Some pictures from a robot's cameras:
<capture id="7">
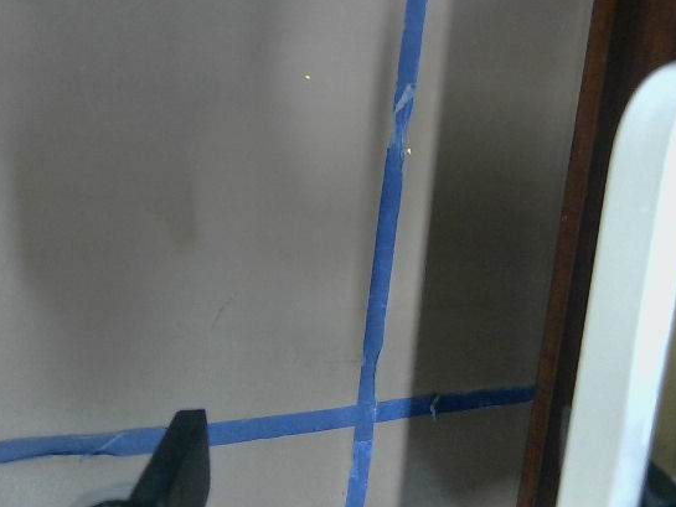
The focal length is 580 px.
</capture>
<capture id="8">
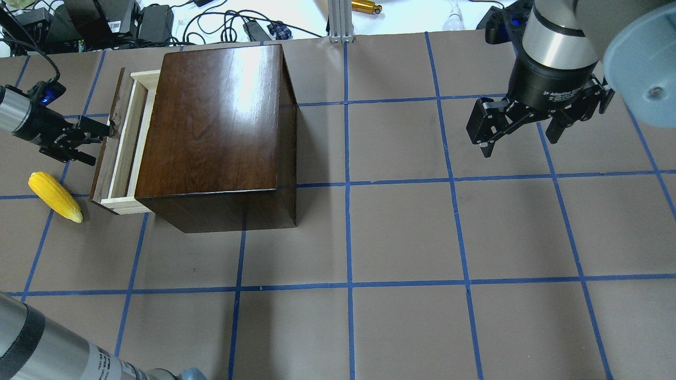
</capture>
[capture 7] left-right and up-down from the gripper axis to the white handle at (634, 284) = right 6.2 cm; up 4.2 cm
